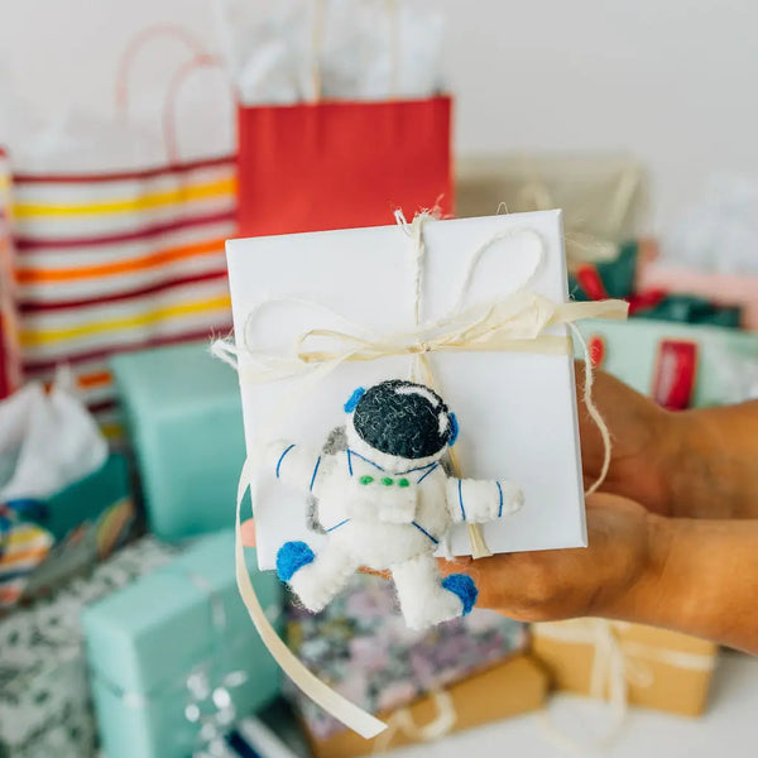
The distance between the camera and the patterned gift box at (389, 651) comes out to 0.776 m.
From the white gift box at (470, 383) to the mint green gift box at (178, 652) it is 0.292 m.
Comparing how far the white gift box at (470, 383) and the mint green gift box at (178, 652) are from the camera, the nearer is the white gift box.
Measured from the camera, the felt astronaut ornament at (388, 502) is 0.491 m away.
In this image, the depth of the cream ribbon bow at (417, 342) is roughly 0.524 m.
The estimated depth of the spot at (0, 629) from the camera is 0.751 m.
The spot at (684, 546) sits 0.576 m from the camera.
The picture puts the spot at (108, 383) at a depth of 0.899 m.
